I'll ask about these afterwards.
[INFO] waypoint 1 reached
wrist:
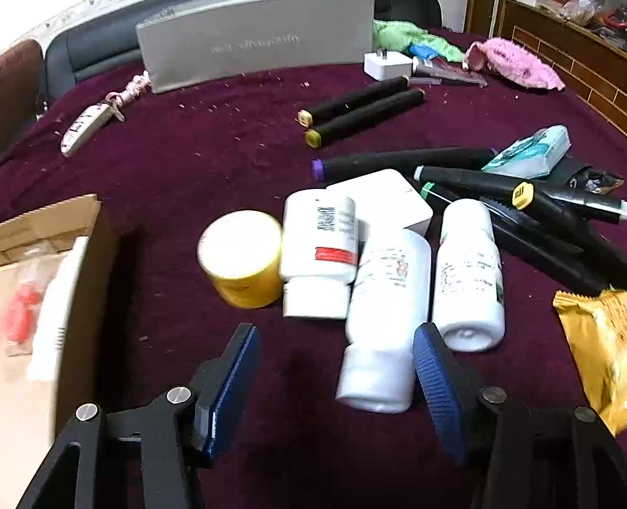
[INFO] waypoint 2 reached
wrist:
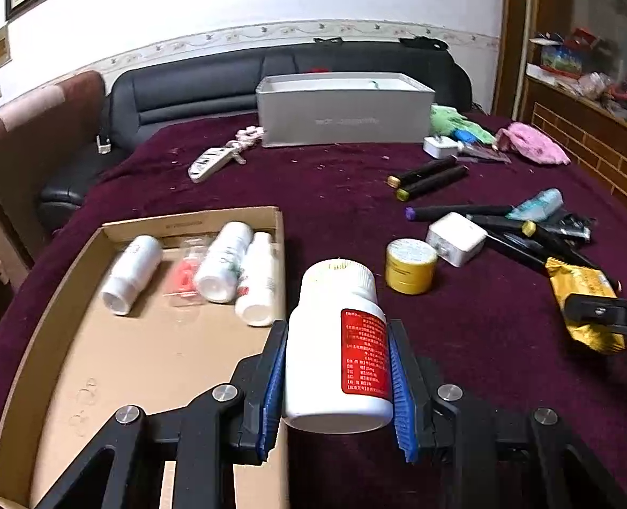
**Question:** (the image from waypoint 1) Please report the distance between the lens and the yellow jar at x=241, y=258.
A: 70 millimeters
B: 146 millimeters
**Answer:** B

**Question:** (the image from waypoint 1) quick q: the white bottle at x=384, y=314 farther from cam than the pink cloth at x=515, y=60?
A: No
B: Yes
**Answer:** A

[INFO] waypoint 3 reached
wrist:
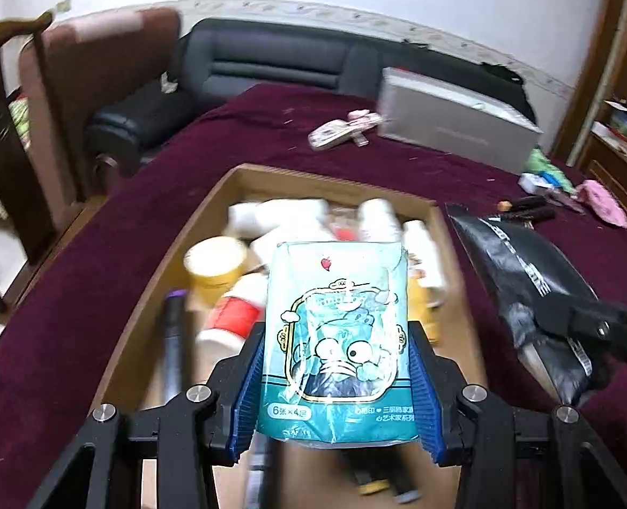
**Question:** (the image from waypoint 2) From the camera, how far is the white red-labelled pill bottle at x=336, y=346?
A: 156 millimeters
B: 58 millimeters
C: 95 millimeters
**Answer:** C

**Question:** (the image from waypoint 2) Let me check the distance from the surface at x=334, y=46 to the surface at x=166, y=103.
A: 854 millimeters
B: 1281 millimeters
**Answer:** A

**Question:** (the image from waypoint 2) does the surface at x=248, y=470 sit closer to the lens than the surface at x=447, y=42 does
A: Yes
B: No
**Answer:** A

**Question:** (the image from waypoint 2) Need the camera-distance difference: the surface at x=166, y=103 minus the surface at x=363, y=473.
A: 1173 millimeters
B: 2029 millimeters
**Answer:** A

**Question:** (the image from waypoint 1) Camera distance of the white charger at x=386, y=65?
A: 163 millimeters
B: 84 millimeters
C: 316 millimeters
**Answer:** C

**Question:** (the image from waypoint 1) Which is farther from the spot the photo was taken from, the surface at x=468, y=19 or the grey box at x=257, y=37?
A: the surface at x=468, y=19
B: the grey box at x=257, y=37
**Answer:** A

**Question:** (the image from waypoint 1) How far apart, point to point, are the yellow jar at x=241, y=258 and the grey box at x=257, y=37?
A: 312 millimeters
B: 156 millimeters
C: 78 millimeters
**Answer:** A

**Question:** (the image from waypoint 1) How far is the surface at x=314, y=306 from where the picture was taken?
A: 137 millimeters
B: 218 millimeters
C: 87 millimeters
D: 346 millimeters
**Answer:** A

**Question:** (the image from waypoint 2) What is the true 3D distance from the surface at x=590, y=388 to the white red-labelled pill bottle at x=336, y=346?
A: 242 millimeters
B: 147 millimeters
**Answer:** A

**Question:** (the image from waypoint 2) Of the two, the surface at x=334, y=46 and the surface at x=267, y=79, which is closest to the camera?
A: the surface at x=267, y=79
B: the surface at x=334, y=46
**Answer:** A

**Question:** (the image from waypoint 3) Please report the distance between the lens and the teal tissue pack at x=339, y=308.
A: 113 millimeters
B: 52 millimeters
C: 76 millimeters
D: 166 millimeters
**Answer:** A

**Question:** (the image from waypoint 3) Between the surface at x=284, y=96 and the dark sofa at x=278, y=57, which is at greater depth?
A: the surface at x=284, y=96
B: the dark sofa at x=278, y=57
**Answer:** B

